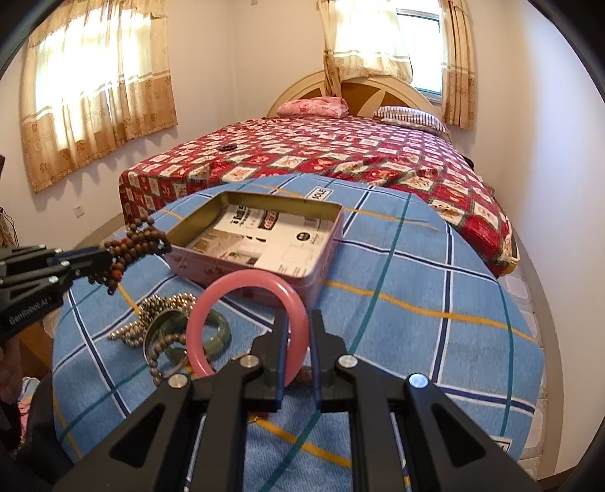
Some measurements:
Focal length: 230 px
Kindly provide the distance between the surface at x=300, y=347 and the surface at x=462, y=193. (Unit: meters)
Approximately 0.575 meters.

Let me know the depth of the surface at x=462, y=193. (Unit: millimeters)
454 millimeters, roughly.

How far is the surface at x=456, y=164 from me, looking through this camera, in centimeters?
It's 76.2 centimeters away.

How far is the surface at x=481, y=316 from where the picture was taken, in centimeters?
I'd say 17.4 centimeters.

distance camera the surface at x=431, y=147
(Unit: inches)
Around 36.7 inches.

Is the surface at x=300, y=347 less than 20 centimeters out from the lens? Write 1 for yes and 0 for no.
1

